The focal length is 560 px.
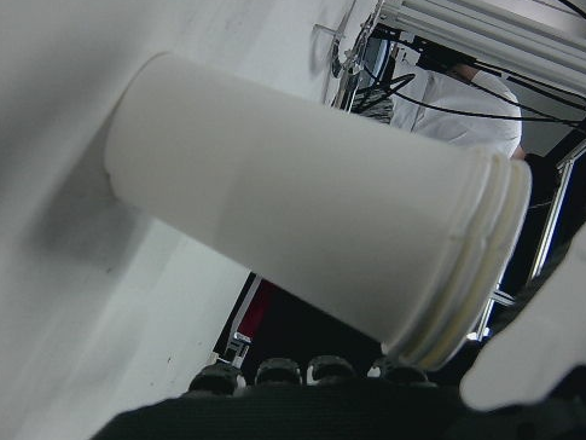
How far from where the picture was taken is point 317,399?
9.8 centimetres

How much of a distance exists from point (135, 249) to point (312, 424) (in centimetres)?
16.7

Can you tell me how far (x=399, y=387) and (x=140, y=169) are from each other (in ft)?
0.360

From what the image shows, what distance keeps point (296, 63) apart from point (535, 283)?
13.10 inches

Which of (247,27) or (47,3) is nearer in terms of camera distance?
(47,3)

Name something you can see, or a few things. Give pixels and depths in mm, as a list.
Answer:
- cup [294, 213]: 158 mm

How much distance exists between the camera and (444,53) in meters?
0.784

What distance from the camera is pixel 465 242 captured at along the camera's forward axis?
0.146 meters

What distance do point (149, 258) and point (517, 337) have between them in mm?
201

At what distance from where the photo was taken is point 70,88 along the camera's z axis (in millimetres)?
148

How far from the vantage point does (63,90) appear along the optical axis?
0.476 ft

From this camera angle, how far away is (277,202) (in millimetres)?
160

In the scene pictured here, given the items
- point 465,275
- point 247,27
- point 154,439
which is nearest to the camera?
point 154,439

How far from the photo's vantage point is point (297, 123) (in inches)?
6.53

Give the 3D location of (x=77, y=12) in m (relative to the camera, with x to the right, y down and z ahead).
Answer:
(-0.053, -0.051, 0.138)

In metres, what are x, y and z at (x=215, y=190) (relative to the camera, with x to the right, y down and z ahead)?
(-0.023, -0.009, 0.167)

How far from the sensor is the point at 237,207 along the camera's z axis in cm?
16.5
